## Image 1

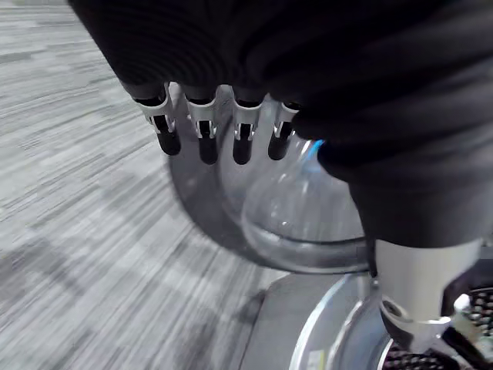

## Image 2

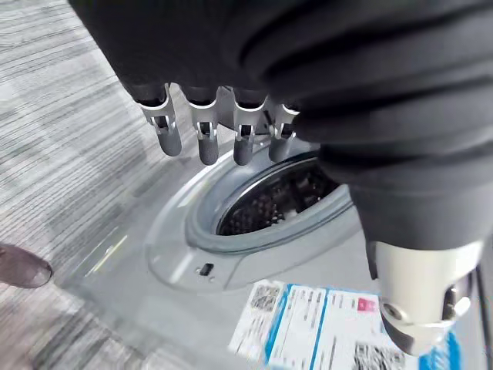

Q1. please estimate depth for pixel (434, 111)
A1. Approx. 45 mm

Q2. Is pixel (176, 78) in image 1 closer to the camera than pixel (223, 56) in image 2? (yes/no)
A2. No

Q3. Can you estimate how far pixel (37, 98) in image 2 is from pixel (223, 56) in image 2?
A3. Approx. 649 mm

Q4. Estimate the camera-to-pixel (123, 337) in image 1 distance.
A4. Approx. 480 mm

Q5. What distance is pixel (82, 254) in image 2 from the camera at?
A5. Approx. 525 mm

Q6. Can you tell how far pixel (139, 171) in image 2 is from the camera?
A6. Approx. 644 mm

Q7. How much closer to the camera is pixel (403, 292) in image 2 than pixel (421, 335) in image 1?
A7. 39 mm

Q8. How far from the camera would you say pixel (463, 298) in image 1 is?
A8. Approx. 96 mm

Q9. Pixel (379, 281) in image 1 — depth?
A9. Approx. 107 mm

